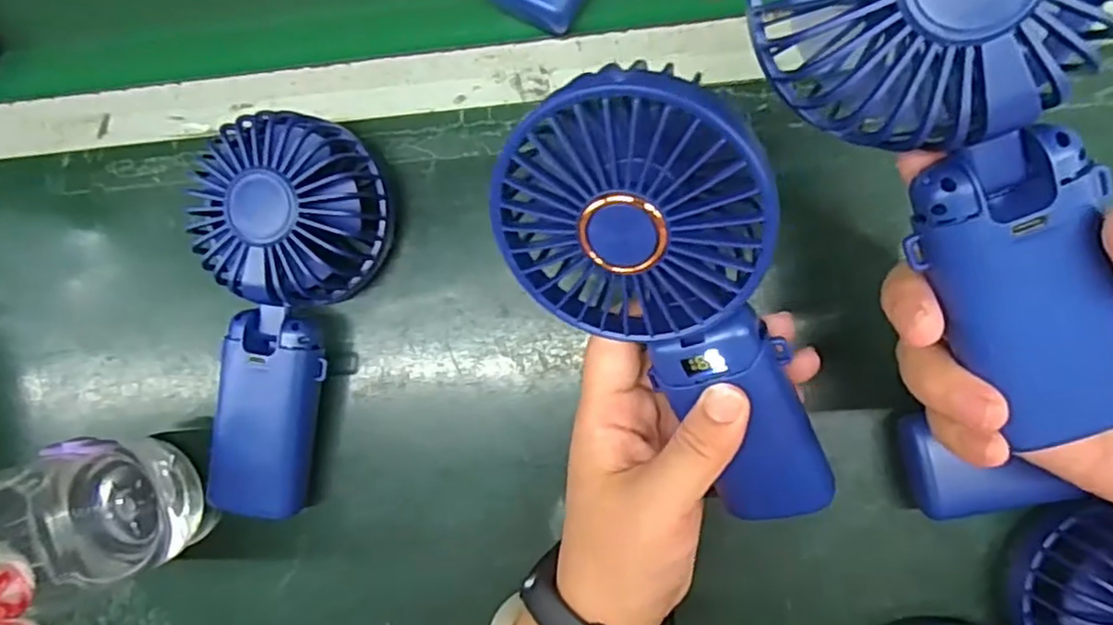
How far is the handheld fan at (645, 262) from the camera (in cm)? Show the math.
Opposite edges: (508, 136), (834, 490)
Actual span ~ 17.1 cm
Span in the image = sqrt((834 - 508)**2 + (490 - 136)**2) = 481 px
Focal length ~ 670 px
Distance = focal length * actual span / span in the image = 670 * 17.1 / 481 = 23.8 cm
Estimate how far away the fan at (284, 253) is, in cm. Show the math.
Opposite edges: (292, 112), (292, 516)
Actual span ~ 18.7 cm
Span in the image = 516 - 112 = 404 px
Distance = focal length * actual span / span in the image = 670 * 18.7 / 404 = 31.0 cm
